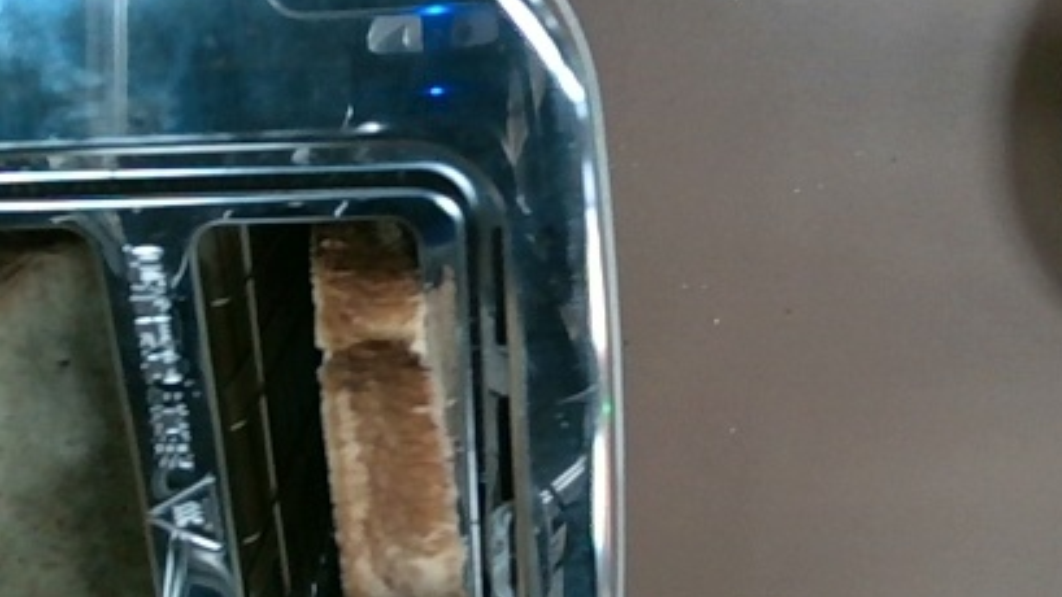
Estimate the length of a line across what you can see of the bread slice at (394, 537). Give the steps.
Real span: about 2.0 cm
Edge pixels: (338, 541), (460, 533)
Span in the image = sqrt((460 - 338)^2 + (541 - 533)^2) = 122 px
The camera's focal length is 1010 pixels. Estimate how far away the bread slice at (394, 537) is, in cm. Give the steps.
Distance from the camera = focal length * real span / span in the image = 1010 * 2.0 / 122 = 16.6 cm
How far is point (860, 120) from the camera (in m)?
0.34
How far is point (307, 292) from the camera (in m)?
0.20
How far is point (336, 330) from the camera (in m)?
0.16
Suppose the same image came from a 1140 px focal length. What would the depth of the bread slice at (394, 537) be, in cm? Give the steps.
Distance from the camera = focal length * real span / span in the image = 1140 * 2.0 / 122 = 18.7 cm
